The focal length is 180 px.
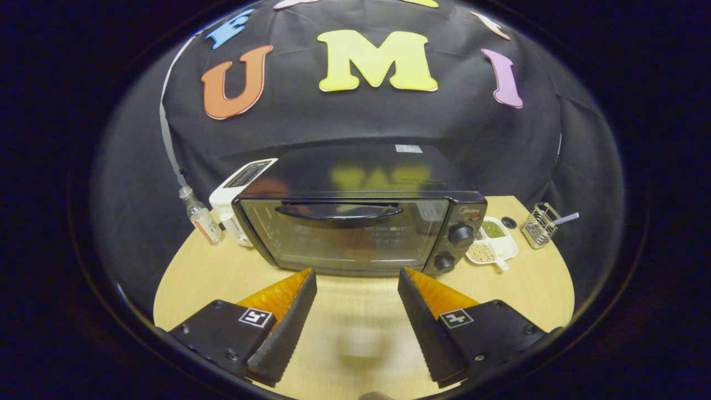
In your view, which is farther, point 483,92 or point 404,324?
point 483,92

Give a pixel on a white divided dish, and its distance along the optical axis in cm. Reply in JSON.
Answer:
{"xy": [504, 246], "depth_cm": 29.0}

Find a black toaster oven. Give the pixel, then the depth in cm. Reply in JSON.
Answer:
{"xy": [355, 221], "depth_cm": 18.2}

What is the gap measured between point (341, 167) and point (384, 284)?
24.0cm

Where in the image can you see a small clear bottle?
(202, 220)

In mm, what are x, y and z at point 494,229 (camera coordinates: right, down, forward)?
(343, 83, 340)

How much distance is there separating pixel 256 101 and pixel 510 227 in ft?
2.86

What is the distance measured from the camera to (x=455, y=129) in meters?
0.47

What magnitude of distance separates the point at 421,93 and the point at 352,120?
0.774 ft

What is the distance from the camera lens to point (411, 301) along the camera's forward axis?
0.10 meters

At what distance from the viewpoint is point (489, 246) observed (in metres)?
0.30

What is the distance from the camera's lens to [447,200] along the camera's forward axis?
18.0cm

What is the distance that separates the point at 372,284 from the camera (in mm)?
287

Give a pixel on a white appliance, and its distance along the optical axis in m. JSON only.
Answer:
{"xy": [225, 197], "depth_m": 0.286}

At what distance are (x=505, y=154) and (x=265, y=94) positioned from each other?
894mm

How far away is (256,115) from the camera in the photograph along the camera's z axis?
0.45 m

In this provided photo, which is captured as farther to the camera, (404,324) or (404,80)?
(404,80)

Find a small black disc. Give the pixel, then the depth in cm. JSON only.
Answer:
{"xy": [508, 222], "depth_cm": 36.2}

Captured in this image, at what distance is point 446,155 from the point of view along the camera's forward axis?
1.710 feet

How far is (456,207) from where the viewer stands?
0.585 ft

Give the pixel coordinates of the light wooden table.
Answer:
(355, 344)

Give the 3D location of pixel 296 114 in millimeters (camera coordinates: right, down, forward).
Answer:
(-182, -299, 465)

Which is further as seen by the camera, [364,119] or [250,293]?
[364,119]
